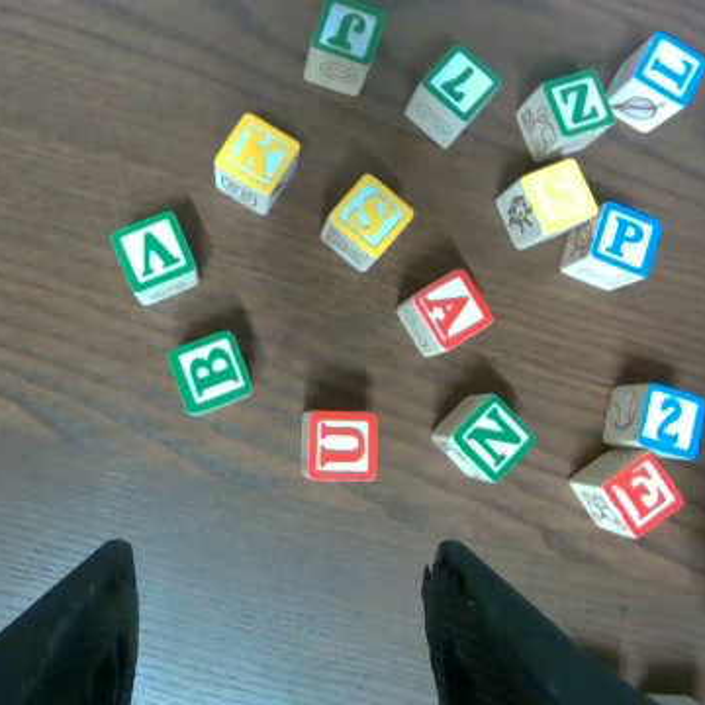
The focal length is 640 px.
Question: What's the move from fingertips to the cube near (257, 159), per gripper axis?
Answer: left 0.9 centimetres; up 2.4 centimetres; forward 23.0 centimetres

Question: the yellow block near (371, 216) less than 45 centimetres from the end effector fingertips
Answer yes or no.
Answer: yes

